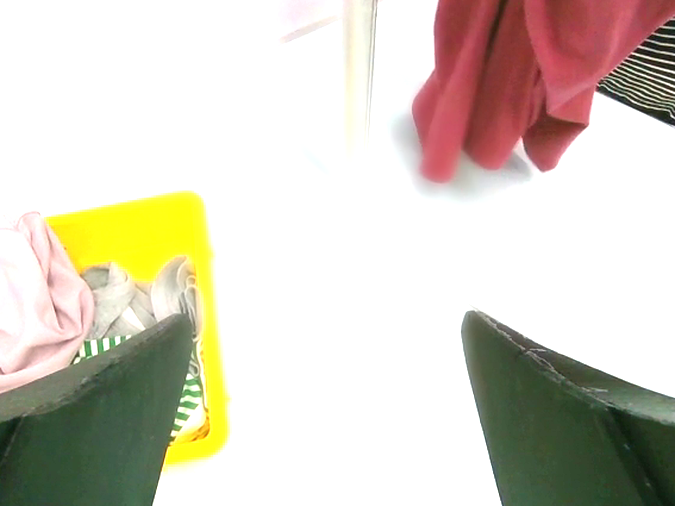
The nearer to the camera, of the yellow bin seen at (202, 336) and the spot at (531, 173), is the yellow bin seen at (202, 336).
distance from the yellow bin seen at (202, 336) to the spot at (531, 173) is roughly 403 mm
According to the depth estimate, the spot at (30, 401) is 77 mm from the camera.
